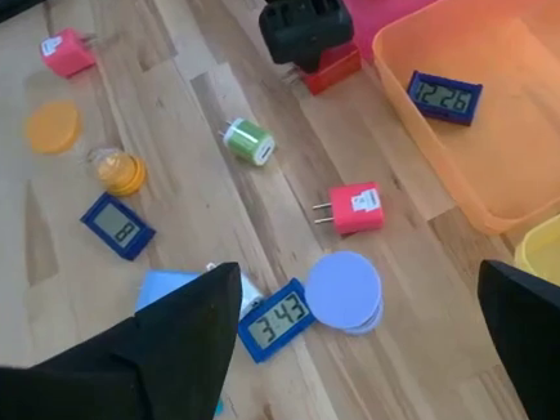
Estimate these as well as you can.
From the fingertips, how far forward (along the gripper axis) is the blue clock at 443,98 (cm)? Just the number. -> 28.1
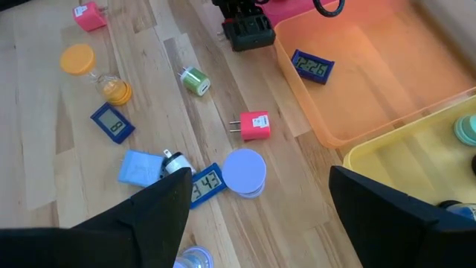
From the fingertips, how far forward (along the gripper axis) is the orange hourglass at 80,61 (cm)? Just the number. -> 21.6
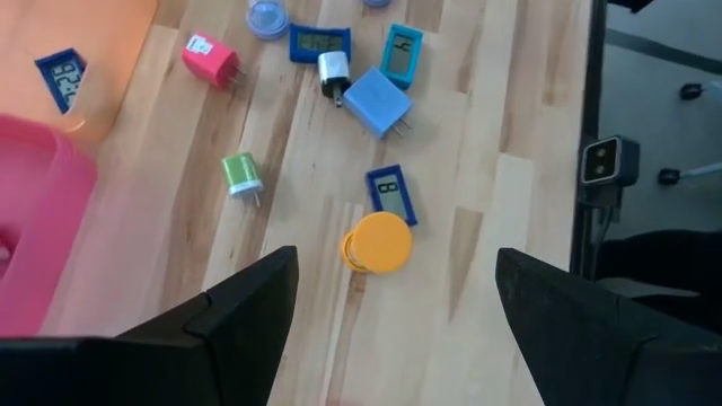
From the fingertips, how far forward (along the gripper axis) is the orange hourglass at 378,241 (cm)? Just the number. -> 14.2
